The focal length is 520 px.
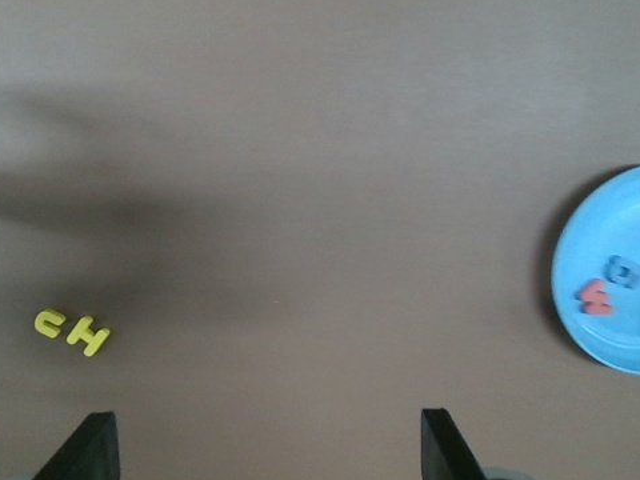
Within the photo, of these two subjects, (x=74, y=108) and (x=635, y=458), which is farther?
(x=635, y=458)

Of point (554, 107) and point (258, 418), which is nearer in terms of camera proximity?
point (554, 107)

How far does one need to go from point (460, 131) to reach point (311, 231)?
0.164 meters

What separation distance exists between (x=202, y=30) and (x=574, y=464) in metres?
0.555

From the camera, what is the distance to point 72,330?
0.498 m

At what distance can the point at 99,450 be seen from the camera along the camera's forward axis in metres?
0.134

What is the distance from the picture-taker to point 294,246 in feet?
1.597

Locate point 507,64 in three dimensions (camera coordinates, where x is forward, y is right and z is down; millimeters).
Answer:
(460, 167, -156)

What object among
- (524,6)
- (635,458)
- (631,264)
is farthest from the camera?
(635,458)

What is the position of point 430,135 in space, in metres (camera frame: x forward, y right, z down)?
(0.470, 0.100, -0.095)

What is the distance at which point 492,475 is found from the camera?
53.0 centimetres

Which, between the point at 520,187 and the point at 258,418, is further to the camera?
the point at 258,418

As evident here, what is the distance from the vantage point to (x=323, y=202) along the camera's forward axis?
480 mm

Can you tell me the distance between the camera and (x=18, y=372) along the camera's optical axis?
50.6cm

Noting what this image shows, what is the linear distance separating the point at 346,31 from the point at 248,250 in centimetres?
21.7

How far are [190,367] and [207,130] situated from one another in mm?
231

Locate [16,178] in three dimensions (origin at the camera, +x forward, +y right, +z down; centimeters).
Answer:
(47.1, -28.5, -5.8)

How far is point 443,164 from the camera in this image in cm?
47.5

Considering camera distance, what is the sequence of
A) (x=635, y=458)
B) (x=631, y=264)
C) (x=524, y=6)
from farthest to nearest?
(x=635, y=458)
(x=631, y=264)
(x=524, y=6)

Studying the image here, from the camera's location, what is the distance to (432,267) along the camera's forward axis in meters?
0.491

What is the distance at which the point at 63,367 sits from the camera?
505mm

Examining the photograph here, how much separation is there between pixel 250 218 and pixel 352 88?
0.151 m

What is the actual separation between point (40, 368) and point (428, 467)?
48.2 cm
